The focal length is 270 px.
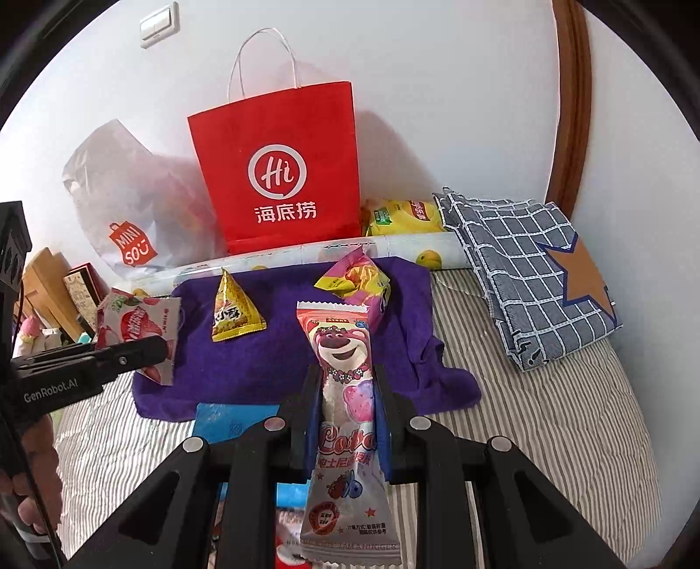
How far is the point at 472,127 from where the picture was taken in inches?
15.11

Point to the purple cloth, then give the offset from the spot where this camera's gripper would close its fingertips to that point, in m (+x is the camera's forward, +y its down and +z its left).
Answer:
(280,350), offset (0.181, 0.018, 0.078)

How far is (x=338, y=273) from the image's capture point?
31.2 centimetres

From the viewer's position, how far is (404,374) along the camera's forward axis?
269 millimetres

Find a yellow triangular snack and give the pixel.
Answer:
[232,315]

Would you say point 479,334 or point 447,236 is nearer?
point 479,334

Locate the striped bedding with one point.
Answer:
(547, 416)

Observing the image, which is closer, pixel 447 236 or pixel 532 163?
pixel 447 236

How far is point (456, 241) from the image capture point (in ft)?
1.244

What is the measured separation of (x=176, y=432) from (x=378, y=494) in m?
0.273

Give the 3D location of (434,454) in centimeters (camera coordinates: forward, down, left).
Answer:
(6.1, 4.0, -2.4)

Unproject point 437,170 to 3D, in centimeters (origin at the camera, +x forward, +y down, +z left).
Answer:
(45.2, -25.8, -17.6)

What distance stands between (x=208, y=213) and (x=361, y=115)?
320 mm

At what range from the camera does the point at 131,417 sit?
0.801 feet

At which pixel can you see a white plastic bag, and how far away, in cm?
[127, 206], 28.8 cm

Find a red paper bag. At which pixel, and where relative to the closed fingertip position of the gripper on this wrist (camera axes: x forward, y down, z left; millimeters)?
[280, 171], offset (202, -220, 91)

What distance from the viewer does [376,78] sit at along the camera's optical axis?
1.085 ft

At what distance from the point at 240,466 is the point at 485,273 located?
0.337m

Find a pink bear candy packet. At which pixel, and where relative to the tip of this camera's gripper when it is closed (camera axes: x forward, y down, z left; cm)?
(344, 394), offset (-2.8, -0.2, 0.2)

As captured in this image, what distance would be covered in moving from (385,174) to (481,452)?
491 mm

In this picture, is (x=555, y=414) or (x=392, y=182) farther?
(x=392, y=182)

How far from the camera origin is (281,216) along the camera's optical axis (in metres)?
0.384

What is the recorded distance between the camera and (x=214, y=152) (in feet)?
0.985
